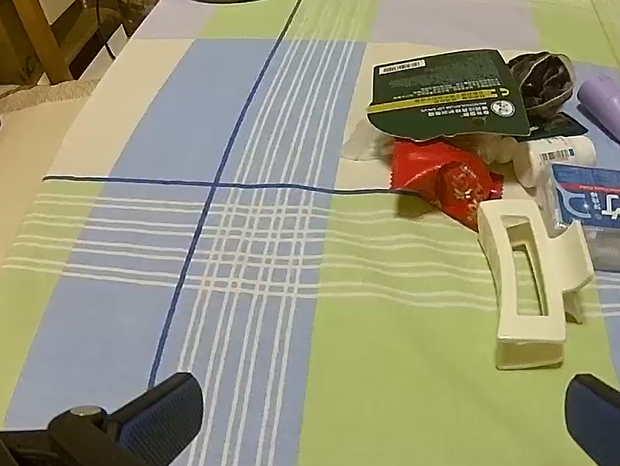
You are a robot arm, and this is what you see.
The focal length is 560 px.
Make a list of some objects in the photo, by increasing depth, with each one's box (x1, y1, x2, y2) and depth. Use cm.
- white plastic clip: [478, 200, 593, 369], 25.0 cm
- red candy wrapper: [390, 139, 503, 231], 29.5 cm
- dark green packet: [367, 49, 531, 141], 32.7 cm

